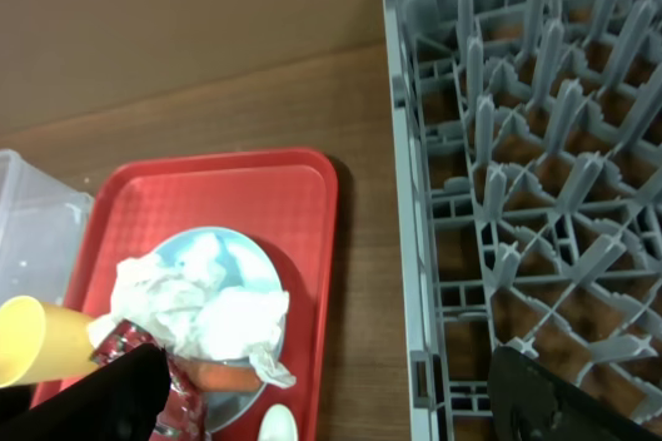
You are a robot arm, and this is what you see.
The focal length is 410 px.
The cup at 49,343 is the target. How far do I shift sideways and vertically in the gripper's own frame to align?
Left 23.6 centimeters and down 17.1 centimeters
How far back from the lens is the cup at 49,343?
Approximately 34.3 centimeters
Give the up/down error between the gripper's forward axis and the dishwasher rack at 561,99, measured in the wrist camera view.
Up 3.1 centimeters
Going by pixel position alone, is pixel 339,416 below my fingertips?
Yes
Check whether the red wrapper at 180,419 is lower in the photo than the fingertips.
Yes
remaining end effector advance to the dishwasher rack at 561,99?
Approximately 20.2 centimeters
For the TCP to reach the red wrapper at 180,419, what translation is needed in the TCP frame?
Left 11.5 centimeters, down 20.7 centimeters and forward 15.1 centimeters
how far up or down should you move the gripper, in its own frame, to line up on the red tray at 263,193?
Down 8.1 centimeters
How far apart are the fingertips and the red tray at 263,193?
Approximately 33.2 centimeters
